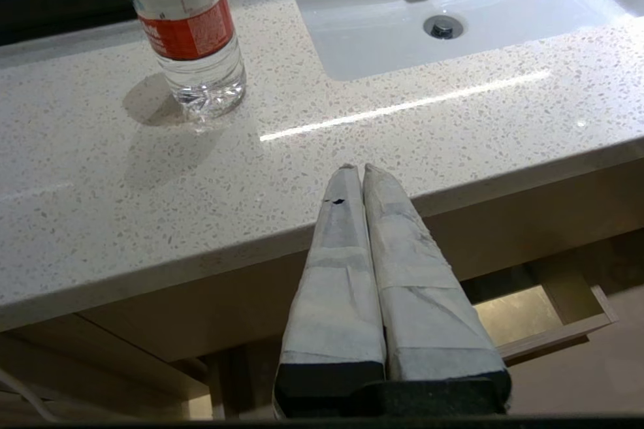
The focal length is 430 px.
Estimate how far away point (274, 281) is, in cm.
42.8
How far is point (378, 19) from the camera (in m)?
0.665
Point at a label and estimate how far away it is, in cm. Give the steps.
Position in the image: (181, 8)
Endpoints: (142, 24), (227, 4)
Apparent size = √((227 − 142)² + (24 − 4)²) = 87 px
Actual size ≈ 5.9 cm
Depth = focal length × actual size / apparent size = 430 × 5.9 / 87 = 29.2 cm
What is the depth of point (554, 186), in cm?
41.1
